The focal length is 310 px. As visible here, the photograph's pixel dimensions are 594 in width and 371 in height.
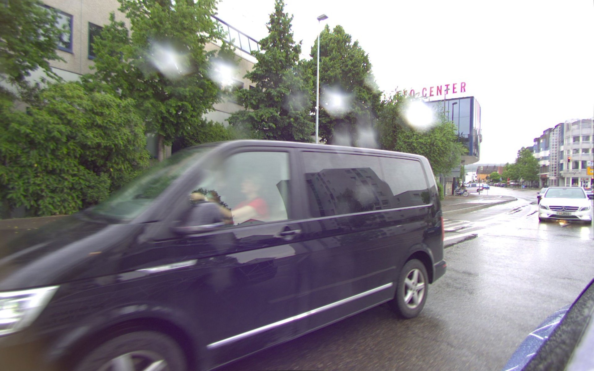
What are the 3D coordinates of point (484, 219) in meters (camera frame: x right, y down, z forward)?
(8.51, 1.61, 13.63)

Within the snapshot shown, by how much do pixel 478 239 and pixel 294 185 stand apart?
8.15 m

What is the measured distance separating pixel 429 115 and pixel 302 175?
27.2m

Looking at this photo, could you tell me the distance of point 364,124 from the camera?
28218 mm

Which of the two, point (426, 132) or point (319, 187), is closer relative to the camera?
point (319, 187)

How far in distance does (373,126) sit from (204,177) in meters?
30.6

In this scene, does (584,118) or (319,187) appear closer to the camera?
(319,187)

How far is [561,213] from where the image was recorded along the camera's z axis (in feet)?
42.6

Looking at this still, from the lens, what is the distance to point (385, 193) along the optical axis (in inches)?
136

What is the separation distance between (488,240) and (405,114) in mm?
21308

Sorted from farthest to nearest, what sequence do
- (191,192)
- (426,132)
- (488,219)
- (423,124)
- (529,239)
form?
(426,132) → (423,124) → (488,219) → (529,239) → (191,192)

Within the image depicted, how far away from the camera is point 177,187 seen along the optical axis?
2.02 metres

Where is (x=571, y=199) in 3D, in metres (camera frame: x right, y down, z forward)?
(11.91, 0.71, 13.14)

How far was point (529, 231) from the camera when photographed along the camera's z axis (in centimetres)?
1019

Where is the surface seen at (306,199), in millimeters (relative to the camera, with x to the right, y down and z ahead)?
(114, 144, 2651)

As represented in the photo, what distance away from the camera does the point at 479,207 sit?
70.1ft

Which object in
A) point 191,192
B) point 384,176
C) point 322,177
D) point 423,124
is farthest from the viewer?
point 423,124

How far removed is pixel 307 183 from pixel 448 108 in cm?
3078

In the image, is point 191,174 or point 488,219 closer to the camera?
point 191,174

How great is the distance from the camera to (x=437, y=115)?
85.3 ft

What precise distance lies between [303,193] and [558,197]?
634 inches

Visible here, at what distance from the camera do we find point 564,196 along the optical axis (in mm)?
13574

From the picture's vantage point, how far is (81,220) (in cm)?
230
